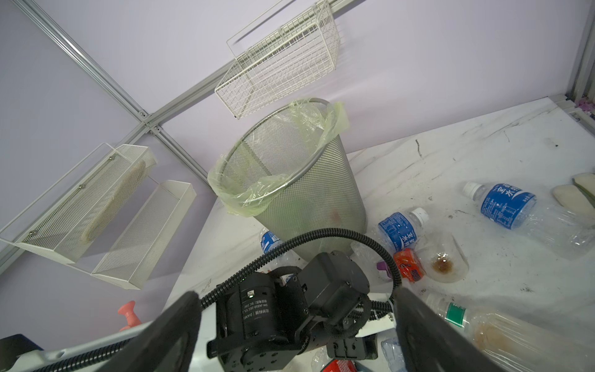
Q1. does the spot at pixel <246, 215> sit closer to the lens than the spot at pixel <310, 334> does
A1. no

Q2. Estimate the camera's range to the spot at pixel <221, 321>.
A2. roughly 20.7 centimetres

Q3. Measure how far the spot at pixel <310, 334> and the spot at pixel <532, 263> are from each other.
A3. roughly 37.3 centimetres

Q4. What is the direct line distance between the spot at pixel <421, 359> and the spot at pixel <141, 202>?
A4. roughly 88.2 centimetres

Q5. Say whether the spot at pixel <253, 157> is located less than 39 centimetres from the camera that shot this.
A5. no

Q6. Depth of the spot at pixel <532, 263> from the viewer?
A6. roughly 33.2 centimetres

